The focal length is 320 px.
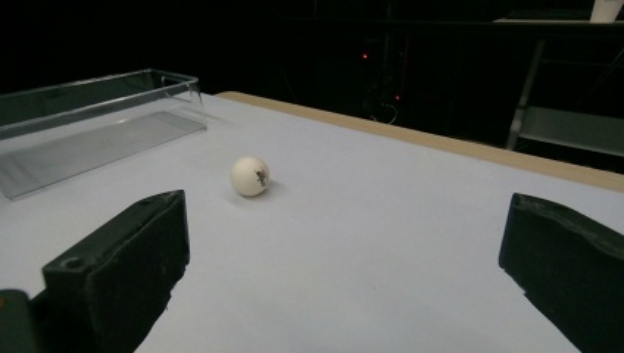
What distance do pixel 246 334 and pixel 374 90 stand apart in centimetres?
154.9

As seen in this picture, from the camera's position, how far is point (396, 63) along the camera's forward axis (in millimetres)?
1589

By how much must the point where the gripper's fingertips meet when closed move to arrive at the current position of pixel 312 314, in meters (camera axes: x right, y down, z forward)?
(-0.008, 0.083, 0.095)

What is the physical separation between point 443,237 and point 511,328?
0.280 feet

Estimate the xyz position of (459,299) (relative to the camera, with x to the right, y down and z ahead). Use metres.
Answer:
(0.099, 0.082, 0.212)

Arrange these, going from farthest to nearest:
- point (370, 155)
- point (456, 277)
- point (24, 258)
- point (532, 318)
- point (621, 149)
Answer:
point (621, 149)
point (370, 155)
point (24, 258)
point (456, 277)
point (532, 318)

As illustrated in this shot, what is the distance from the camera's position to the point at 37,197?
1.147 feet

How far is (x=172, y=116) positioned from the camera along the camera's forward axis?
471 mm

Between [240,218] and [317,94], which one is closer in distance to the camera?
[240,218]

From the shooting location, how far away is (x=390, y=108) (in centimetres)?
166.8

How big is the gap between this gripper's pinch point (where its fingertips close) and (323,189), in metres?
0.226

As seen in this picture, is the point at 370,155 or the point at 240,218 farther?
the point at 370,155

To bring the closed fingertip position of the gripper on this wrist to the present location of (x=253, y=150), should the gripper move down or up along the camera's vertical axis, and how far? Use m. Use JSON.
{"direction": "up", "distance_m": 0.041}

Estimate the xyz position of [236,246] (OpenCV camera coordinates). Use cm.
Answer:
(-6.3, 5.9, 26.7)

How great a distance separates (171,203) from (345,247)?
0.648ft

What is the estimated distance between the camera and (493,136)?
1.532m

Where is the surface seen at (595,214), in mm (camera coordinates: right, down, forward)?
(253, 34, 283)

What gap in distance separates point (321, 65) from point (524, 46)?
0.848m

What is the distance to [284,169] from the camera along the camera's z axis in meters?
0.379

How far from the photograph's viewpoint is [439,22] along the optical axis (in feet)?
3.327

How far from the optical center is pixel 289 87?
1.329 meters

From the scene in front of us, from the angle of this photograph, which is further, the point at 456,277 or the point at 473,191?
the point at 473,191

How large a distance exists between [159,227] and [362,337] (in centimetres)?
15.9

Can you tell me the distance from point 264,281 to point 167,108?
12.41 inches

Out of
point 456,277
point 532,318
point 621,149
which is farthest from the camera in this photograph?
point 621,149

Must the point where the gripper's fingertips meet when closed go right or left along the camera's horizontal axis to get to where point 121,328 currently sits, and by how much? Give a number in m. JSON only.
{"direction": "left", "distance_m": 0.046}

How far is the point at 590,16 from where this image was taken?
3.313 ft
